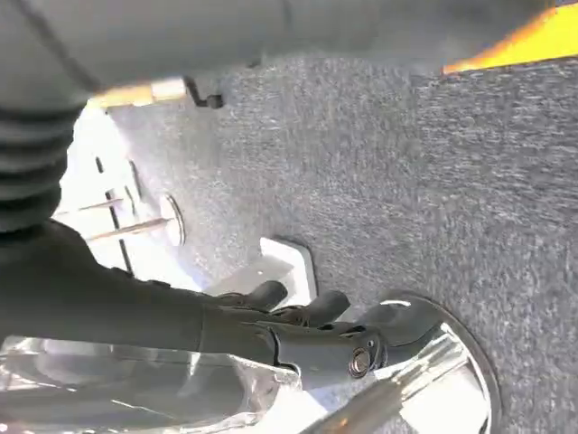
the surface at (576,236) depth from viewpoint: 40.3 centimeters
the surface at (522,326) to the surface at (516,195) dist: 17.8 centimeters
the surface at (516,195) distance from viewpoint: 44.6 centimeters
the surface at (517,324) depth: 49.2 centimeters
lens-to-surface at (482,144) distance: 46.2 centimeters
Euclidean the surface at (544,76)–the surface at (517,324): 31.0 centimeters
farther from lens, the surface at (540,148) or the surface at (522,326): the surface at (522,326)
